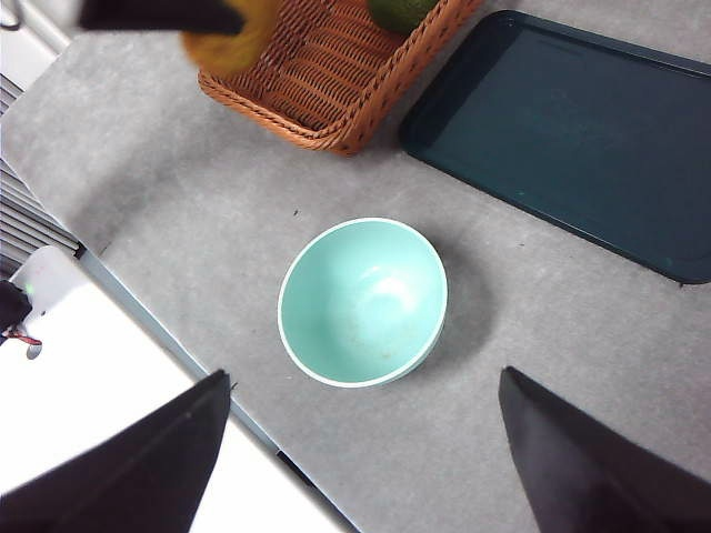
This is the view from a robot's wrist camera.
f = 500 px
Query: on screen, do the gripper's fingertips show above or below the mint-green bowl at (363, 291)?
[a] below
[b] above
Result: a
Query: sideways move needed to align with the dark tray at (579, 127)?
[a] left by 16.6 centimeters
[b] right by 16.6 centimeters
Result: b
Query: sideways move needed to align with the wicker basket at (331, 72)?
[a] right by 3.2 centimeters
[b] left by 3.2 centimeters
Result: b
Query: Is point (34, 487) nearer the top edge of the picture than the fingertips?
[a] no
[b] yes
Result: a
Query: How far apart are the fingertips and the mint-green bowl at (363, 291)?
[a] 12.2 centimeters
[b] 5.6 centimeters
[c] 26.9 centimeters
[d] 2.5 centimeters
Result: c
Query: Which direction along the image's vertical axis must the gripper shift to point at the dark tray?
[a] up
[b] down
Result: a
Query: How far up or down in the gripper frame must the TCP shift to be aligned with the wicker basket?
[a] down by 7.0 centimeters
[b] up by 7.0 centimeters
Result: b
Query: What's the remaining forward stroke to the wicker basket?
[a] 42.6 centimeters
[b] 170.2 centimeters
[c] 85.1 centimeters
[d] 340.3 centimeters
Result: a
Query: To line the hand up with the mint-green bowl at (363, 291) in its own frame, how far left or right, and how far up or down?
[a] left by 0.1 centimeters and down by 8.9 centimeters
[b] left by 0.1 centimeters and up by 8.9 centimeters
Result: a
